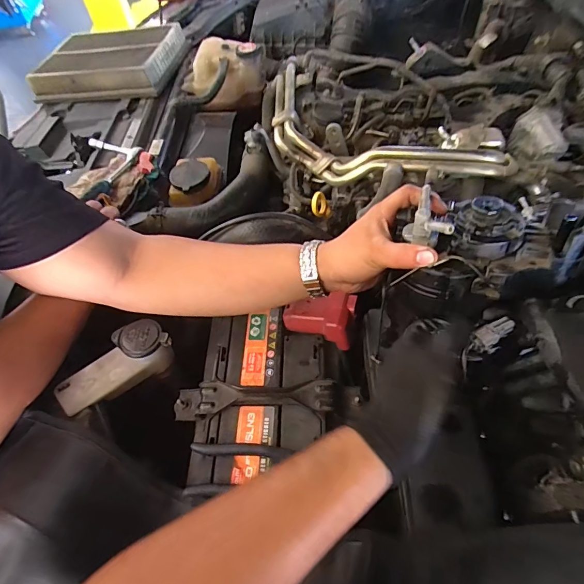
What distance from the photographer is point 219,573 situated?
24.4 cm

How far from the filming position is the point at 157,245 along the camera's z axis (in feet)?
1.57

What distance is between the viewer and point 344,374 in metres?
0.48

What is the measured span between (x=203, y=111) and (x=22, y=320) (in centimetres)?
64.4

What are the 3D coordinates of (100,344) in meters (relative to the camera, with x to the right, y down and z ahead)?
(-0.263, 0.072, 0.535)

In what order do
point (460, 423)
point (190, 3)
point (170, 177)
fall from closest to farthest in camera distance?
point (460, 423)
point (170, 177)
point (190, 3)

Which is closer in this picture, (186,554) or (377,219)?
(186,554)

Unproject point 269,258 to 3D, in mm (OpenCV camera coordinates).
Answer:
(-25, -38, 437)

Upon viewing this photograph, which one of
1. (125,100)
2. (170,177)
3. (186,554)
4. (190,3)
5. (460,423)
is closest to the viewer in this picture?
(186,554)

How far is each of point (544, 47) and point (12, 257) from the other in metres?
1.16

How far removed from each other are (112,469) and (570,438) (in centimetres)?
50.1

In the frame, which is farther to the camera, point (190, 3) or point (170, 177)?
point (190, 3)

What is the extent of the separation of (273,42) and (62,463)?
1104 mm

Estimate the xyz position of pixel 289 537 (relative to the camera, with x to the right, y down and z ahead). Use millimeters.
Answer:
(-2, 166, 265)

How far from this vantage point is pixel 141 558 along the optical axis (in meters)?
0.25

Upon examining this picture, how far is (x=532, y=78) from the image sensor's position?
2.407 ft

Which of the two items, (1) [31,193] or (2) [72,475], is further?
(1) [31,193]

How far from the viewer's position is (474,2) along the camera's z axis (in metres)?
1.18

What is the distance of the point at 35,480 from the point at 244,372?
0.757ft

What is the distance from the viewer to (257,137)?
0.72m

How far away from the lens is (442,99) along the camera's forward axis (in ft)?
2.18

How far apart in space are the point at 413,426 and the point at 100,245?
398 millimetres

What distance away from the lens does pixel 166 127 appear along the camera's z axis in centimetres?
80.1
